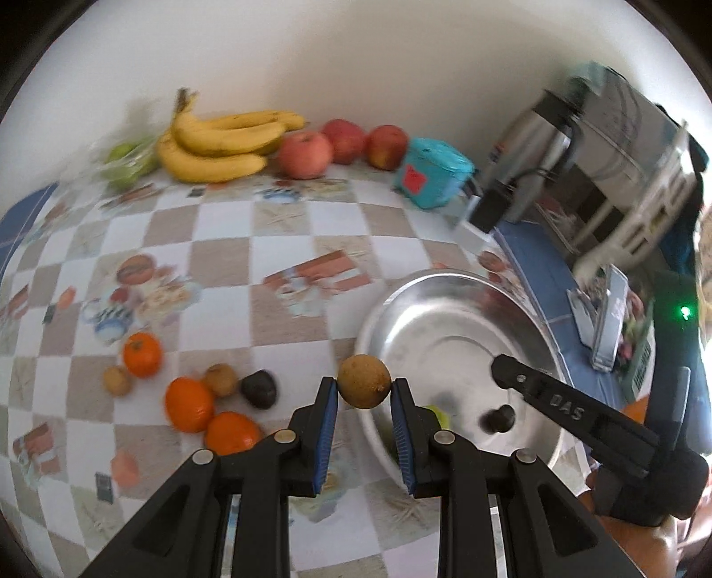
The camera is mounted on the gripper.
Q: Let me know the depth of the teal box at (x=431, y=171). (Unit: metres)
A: Its depth is about 0.319 m.
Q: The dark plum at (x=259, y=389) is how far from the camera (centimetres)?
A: Roughly 17.8 cm from the viewpoint.
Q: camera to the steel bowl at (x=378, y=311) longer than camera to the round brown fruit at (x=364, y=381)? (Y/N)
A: Y
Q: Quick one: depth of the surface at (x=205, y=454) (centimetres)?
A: Roughly 6.3 cm.
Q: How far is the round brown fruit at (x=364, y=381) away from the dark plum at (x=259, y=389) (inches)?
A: 3.8 in
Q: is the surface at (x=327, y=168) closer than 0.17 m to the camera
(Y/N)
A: N
